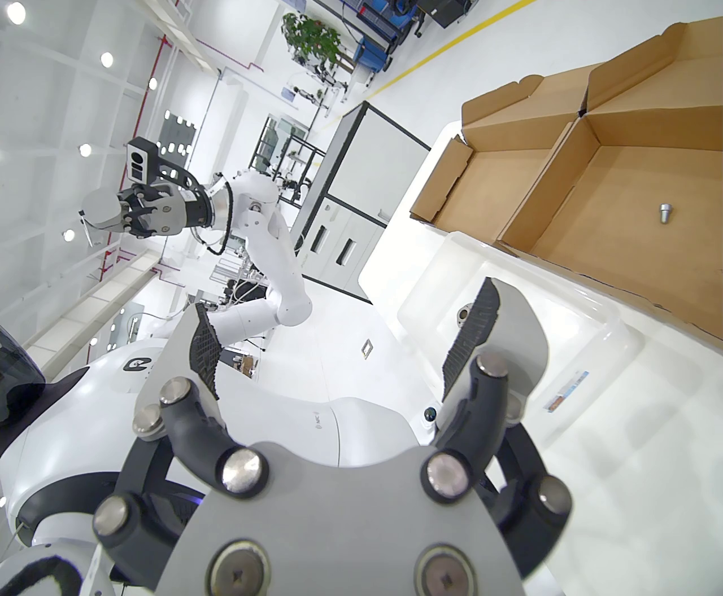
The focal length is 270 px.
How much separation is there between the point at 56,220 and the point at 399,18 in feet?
19.632

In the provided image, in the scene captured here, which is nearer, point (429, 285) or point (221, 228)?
point (221, 228)

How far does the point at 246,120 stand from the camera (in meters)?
5.087

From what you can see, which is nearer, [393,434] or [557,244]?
[557,244]

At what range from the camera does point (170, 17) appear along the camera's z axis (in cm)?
378.1

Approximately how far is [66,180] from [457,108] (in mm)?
5577

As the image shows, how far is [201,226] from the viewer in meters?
0.438

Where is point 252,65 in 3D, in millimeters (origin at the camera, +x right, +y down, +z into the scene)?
(-1659, -4069, 4658)

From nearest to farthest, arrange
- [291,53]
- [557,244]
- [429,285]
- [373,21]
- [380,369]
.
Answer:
[557,244], [429,285], [380,369], [373,21], [291,53]

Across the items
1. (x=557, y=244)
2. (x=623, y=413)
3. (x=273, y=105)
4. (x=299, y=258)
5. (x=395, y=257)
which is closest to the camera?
(x=623, y=413)

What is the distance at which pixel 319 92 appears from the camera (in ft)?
15.399

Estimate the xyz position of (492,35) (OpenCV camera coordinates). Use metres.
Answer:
(1.212, -2.100, 2.008)

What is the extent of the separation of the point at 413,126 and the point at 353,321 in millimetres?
2153

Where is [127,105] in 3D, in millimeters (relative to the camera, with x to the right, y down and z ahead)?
(-3836, -3319, 4551)

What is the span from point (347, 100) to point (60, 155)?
4419 millimetres

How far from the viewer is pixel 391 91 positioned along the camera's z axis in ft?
12.149

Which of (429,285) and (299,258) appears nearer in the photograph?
(429,285)

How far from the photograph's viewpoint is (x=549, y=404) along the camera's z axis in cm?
27.7

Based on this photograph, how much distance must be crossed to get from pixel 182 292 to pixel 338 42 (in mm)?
5304

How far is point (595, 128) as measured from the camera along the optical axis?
36.0cm

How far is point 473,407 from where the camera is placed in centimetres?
6.6

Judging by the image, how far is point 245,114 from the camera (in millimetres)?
5047

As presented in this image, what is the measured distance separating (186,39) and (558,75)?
5.921m
